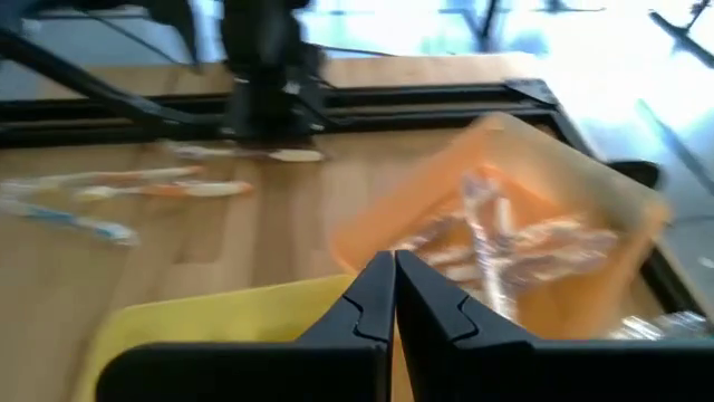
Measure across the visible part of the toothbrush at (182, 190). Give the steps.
True size ~ 19.6 cm
Endpoints: (76, 194), (252, 188)
Size in the image = sqrt((252 - 76)**2 + (194 - 188)**2) = 176 px
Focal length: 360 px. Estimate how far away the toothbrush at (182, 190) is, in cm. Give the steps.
Distance from the camera = focal length * true size / size in the image = 360 * 19.6 / 176 = 40.1 cm
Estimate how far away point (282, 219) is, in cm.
37.8
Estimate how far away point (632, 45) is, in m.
2.29
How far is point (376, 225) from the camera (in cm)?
32.8
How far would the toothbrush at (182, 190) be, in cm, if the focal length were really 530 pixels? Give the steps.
Distance from the camera = focal length * true size / size in the image = 530 * 19.6 / 176 = 59.0 cm
